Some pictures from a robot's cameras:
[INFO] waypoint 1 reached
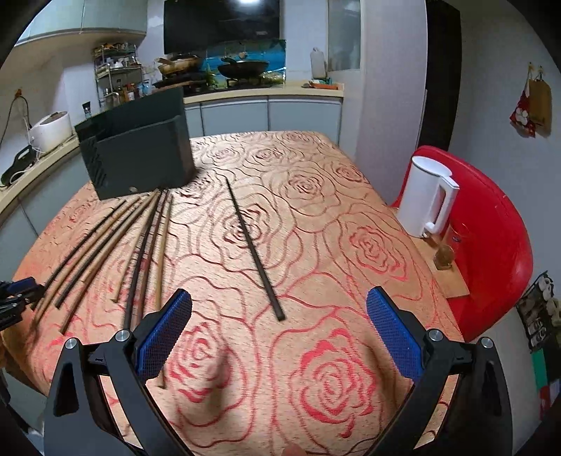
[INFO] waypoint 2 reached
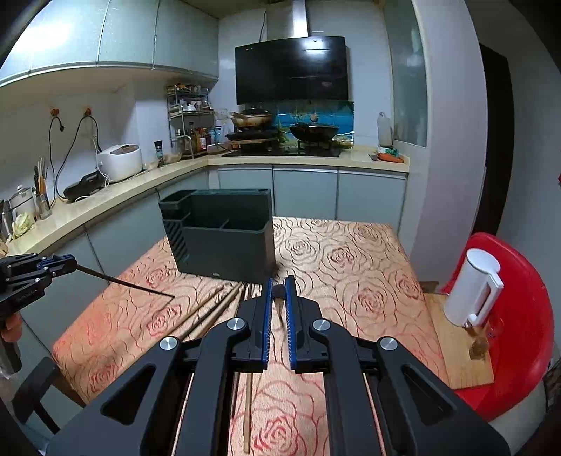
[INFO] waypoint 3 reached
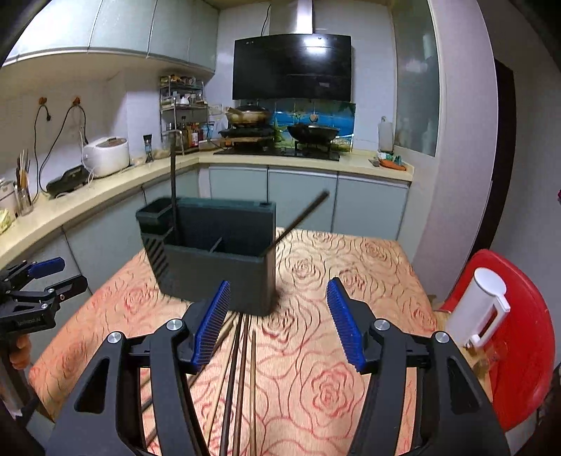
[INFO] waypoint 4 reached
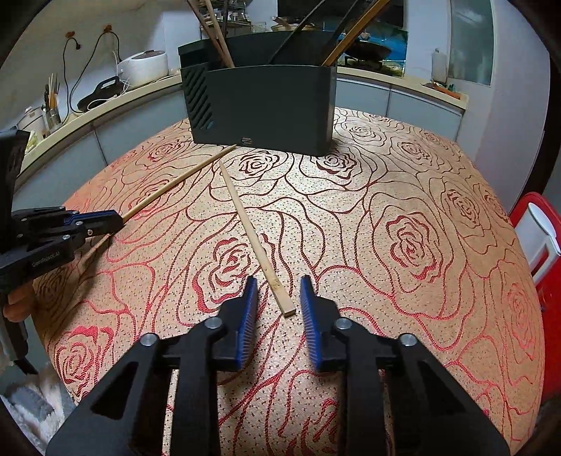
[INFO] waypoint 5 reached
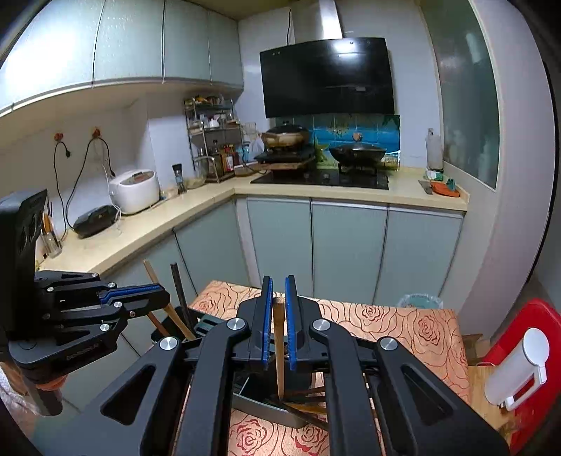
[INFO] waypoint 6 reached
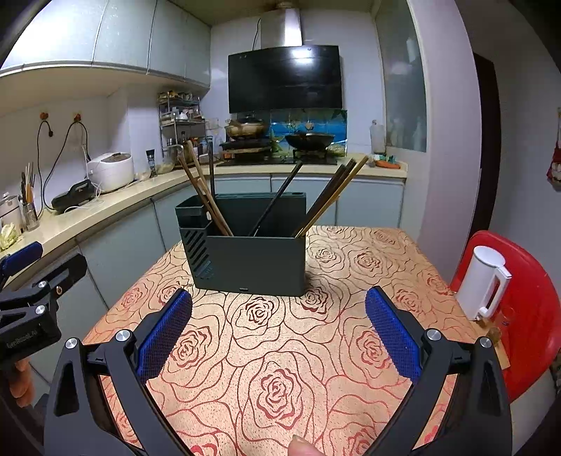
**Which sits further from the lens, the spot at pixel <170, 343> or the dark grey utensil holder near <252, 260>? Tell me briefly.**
The farther one is the dark grey utensil holder near <252, 260>.

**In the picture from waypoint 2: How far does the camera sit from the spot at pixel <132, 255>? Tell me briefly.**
Depth: 80.0cm.

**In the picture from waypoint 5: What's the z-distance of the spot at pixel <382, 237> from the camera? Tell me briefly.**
The camera is 93.1cm from the spot at pixel <382, 237>.

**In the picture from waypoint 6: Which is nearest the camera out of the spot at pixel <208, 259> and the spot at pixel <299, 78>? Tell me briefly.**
The closer one is the spot at pixel <208, 259>.

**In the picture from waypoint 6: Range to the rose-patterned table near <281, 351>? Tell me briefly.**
25.8cm or so.

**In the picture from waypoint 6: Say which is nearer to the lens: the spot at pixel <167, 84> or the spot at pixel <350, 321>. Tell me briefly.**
The spot at pixel <350, 321> is the nearer one.

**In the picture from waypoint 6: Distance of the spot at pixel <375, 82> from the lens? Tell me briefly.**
Approximately 123.7cm.

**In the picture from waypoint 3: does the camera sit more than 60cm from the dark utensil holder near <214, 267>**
no

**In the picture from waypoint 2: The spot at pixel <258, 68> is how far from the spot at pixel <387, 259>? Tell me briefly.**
approx 157.8cm

